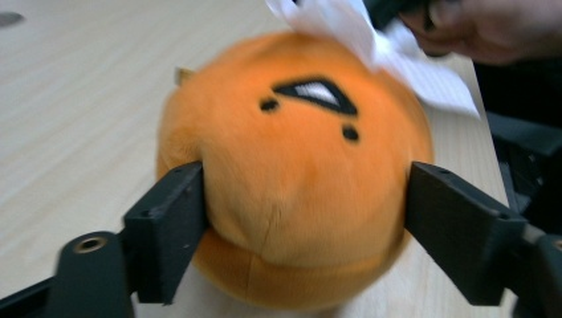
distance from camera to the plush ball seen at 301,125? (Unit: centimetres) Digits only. 8.4
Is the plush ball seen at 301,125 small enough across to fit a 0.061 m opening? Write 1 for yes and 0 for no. 0
